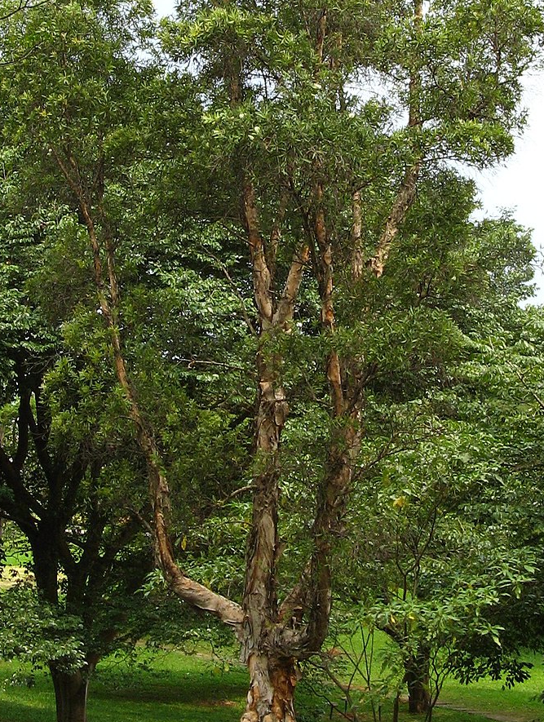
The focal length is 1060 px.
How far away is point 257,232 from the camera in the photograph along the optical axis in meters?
12.7

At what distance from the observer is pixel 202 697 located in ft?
98.4

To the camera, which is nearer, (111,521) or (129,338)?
(129,338)

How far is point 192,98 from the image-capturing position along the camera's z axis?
41.2ft

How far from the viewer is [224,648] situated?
51.1 feet

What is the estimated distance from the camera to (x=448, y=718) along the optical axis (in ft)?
95.3

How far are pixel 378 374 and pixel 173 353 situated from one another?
10.9ft

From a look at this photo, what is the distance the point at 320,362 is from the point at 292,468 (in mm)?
1187

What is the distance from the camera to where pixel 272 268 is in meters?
13.6

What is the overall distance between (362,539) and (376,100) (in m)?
4.82

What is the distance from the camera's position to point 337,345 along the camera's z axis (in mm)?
10842

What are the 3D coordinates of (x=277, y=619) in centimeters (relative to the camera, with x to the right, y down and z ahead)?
(5, 281, 1174)

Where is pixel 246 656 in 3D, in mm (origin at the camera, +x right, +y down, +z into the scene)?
(-287, 3242, 11861)

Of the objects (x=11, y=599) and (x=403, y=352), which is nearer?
(x=403, y=352)

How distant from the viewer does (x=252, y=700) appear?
1167 cm

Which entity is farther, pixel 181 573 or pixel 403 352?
pixel 181 573

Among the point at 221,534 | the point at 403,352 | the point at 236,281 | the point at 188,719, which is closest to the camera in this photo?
the point at 403,352

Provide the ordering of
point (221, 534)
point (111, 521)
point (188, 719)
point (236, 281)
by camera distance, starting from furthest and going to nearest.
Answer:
1. point (188, 719)
2. point (111, 521)
3. point (236, 281)
4. point (221, 534)

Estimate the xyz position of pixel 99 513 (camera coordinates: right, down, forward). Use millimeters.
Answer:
(-2948, 2609, 18171)

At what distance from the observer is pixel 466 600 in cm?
1070

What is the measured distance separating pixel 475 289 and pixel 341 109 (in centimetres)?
807

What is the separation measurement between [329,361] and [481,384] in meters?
6.21

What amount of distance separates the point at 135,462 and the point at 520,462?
4642mm
